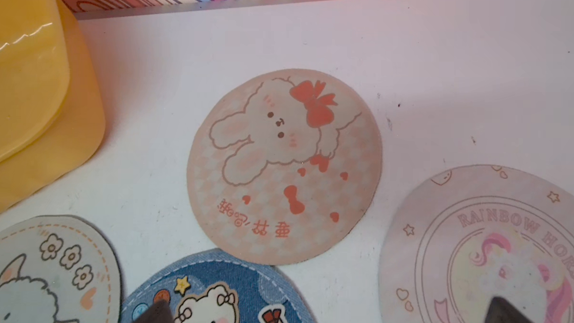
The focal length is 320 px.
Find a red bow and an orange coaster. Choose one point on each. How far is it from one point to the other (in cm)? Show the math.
Red bow: pixel (320, 117), depth ≈ 30.9 cm
Orange coaster: pixel (285, 161), depth ≈ 29.1 cm
Gap across the image ≈ 4.9 cm
Depth gap = 30.9 − 29.1 = 1.8 cm
Total distance = √(gap across the image² + depth gap²) = √(4.9² + 1.8²) = 5.2 cm
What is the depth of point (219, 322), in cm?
23.5
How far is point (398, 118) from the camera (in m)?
0.302
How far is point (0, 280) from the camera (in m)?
0.263
